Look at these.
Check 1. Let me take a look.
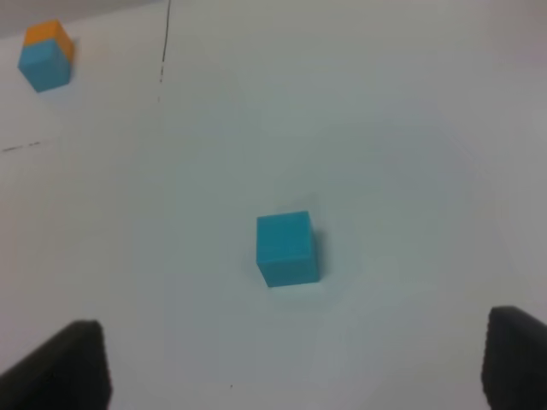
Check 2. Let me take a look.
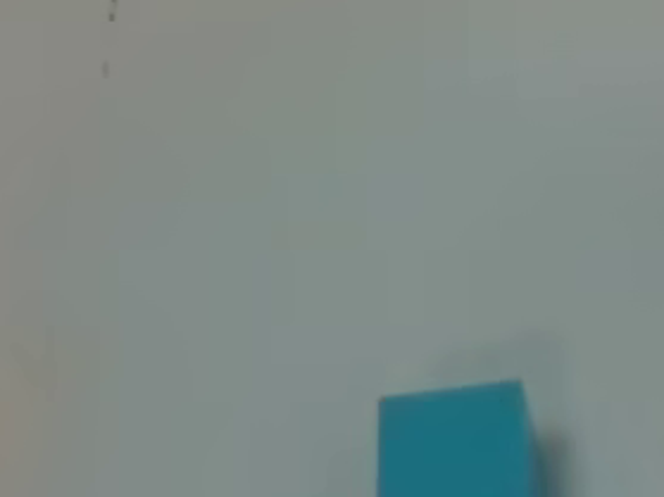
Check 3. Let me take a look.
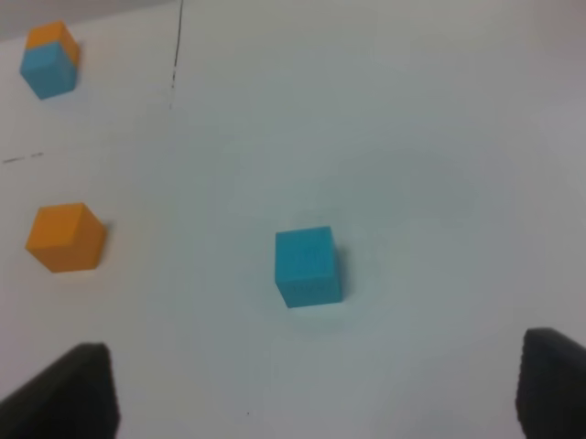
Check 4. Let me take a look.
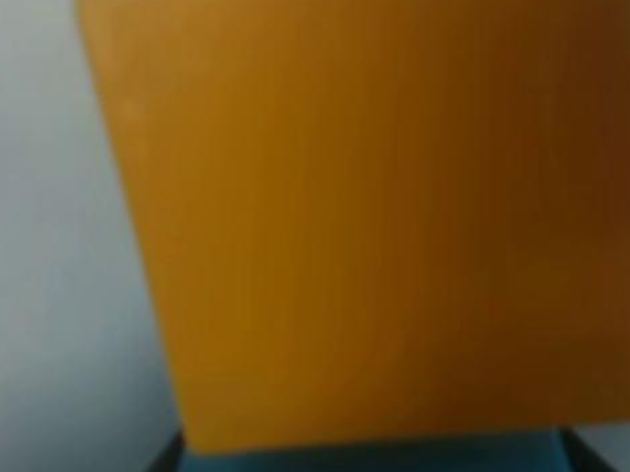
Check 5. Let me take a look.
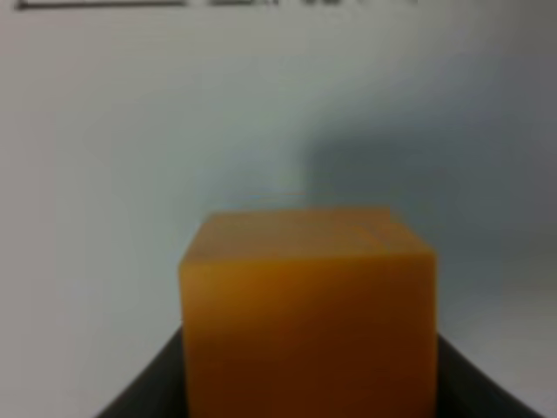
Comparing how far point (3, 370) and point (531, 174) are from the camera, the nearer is point (531, 174).
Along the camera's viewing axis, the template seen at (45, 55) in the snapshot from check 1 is 23 inches out.
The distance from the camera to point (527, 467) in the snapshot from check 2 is 14 inches.
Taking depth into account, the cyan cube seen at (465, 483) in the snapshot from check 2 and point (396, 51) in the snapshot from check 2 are 9 inches apart.
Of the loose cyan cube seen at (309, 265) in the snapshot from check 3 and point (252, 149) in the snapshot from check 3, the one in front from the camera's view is the loose cyan cube seen at (309, 265) in the snapshot from check 3.
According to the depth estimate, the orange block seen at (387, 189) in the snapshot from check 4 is 3 inches from the camera.
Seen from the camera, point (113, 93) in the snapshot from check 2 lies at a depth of 22 inches.
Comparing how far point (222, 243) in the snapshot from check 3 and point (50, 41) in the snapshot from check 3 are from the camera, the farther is point (50, 41) in the snapshot from check 3.
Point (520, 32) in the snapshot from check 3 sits 21 inches from the camera.
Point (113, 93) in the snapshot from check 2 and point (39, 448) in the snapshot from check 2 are 6 inches apart.
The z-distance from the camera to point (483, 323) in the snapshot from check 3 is 15 inches.
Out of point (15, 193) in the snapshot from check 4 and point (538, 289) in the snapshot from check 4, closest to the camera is point (538, 289) in the snapshot from check 4.
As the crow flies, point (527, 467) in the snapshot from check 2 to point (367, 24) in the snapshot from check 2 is 9 inches.
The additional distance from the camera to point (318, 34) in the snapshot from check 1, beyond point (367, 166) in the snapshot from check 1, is 5 inches.
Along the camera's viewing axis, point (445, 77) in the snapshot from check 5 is 8 inches out.
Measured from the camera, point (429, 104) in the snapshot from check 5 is 8 inches away.
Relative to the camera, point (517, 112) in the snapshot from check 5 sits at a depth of 7 inches.
